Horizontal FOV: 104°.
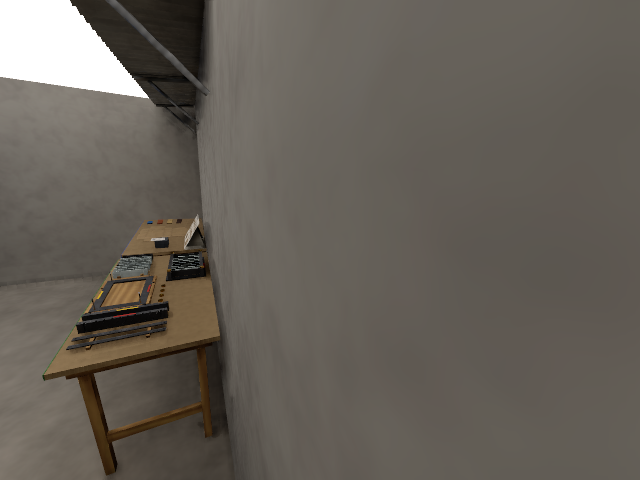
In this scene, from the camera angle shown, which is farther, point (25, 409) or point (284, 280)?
point (25, 409)

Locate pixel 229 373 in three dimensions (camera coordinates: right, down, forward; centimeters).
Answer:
(-44.0, 64.9, 121.7)

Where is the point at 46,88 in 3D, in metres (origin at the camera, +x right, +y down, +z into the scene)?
(-2.951, -1.635, 2.700)

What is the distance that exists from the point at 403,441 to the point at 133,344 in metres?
1.545

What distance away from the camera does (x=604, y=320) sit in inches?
2.45

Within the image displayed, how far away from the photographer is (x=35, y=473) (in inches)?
53.99

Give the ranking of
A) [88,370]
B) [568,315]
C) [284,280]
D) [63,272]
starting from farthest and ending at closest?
[63,272] → [88,370] → [284,280] → [568,315]

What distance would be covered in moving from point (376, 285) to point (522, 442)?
3.16 inches

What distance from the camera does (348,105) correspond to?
0.154 meters

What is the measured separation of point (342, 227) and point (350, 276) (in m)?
0.033

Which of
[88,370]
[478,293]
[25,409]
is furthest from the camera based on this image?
[25,409]

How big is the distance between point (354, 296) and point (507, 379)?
0.090 meters

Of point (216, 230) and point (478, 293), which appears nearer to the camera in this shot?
point (478, 293)

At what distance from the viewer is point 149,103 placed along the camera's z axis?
122.37 inches

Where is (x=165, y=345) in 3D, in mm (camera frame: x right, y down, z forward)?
(-779, 532, 1262)

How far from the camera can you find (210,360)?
2195 millimetres

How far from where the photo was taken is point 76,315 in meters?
2.627

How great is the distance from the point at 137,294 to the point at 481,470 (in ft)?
6.642

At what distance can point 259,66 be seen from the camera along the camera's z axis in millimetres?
329

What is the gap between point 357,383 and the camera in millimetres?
168

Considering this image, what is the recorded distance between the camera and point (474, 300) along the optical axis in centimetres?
9.2

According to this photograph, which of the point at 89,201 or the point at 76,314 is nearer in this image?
the point at 76,314

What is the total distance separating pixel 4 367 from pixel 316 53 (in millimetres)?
3279
